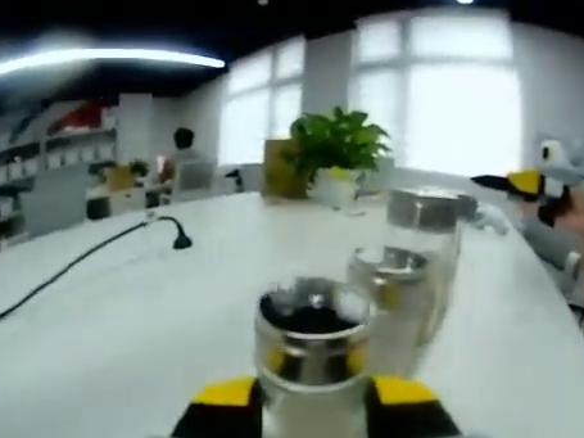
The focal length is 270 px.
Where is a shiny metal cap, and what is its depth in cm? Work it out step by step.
Pixel: (312, 320)
Edges: (257, 334), (367, 334)
Apparent span = 367 - 257 = 110 px
True span ≈ 3.9 cm
Depth = focal length · true span / apparent span = 270 · 3.9 / 110 = 9.6 cm
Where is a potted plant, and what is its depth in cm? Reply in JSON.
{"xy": [338, 147], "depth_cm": 87.6}
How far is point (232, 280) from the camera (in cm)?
31.3
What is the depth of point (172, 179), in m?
2.285
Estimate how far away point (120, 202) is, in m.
2.052
